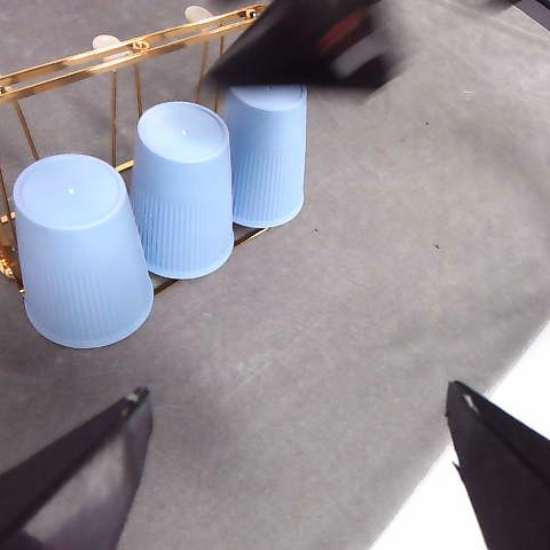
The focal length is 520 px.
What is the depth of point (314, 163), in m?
0.56
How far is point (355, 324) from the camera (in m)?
0.46
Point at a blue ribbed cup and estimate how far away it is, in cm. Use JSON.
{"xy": [87, 281], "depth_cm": 30.1}
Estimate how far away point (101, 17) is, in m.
0.59
